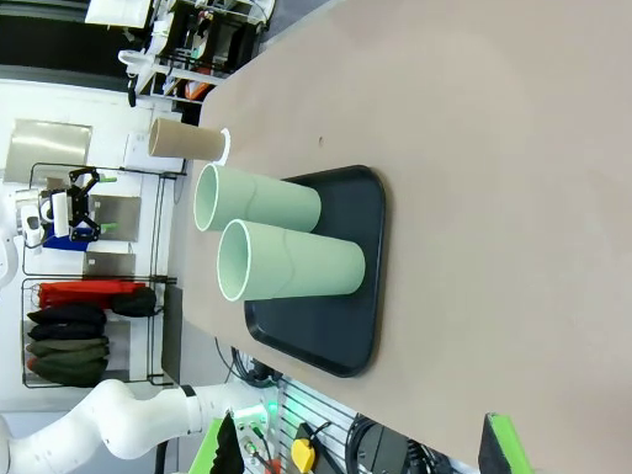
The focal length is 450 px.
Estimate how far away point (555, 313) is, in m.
0.347
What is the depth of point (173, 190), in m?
4.044
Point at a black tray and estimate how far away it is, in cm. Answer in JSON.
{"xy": [327, 331], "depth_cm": 59.9}
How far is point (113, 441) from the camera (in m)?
0.800
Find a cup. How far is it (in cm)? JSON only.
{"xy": [266, 261], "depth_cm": 44.1}
